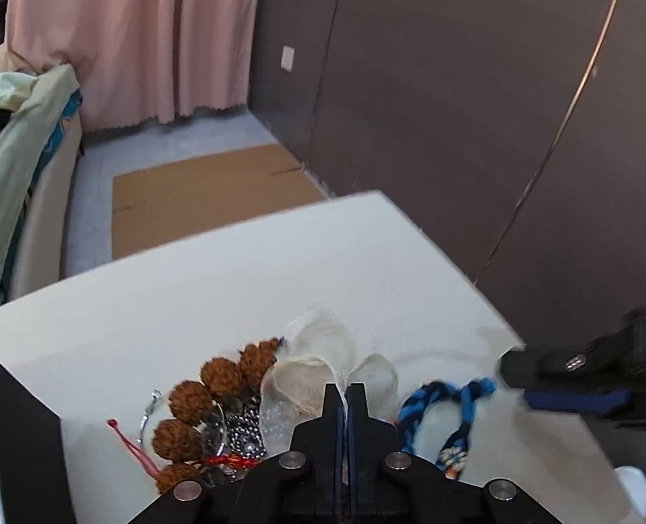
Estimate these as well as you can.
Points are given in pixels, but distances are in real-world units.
* **line length the spot at (489, 182) to the spot at (367, 78):** 43.7 centimeters
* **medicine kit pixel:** can't see any medicine kit
* **dark wall (x, y):** (449, 90)
* **the spot at (112, 204) distance to camera:** 94.6 centimeters
* **which nearer the spot at (103, 435) or the white table at (186, 303):** the spot at (103, 435)
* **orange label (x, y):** no orange label visible
